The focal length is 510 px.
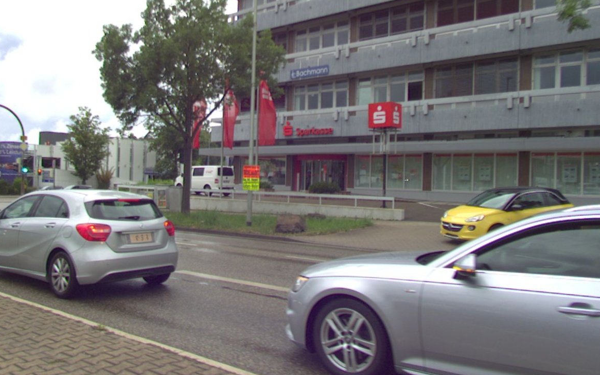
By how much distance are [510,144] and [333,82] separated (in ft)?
40.2

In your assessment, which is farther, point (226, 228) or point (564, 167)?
point (564, 167)

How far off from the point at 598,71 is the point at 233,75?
851 inches

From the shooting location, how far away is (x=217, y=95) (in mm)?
18829

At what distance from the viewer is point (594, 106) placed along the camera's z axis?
2525 centimetres

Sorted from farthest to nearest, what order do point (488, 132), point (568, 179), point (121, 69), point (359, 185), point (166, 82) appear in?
point (359, 185), point (488, 132), point (568, 179), point (121, 69), point (166, 82)

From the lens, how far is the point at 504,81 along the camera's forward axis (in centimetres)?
2848

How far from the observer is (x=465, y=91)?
2964 centimetres

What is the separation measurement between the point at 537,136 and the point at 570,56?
475 cm

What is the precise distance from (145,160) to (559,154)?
6083 centimetres

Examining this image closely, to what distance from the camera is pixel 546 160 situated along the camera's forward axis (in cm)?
2808

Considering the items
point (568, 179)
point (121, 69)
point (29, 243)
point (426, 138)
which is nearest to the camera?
point (29, 243)

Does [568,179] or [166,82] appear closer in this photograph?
[166,82]

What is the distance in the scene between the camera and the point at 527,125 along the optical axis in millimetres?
26813

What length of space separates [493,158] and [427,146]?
3639 millimetres

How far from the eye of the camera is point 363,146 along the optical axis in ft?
102

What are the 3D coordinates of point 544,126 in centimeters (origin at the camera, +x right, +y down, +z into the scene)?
(1156, -287, 2638)

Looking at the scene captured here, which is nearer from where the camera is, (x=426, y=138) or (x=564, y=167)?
(x=564, y=167)

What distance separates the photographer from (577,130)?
26.9 m

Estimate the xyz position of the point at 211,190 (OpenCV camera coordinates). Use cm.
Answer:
(-584, 16, 3310)

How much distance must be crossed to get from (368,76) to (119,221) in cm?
2834

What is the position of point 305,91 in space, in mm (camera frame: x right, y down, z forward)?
(329, -6457, 35864)

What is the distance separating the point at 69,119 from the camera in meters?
63.3
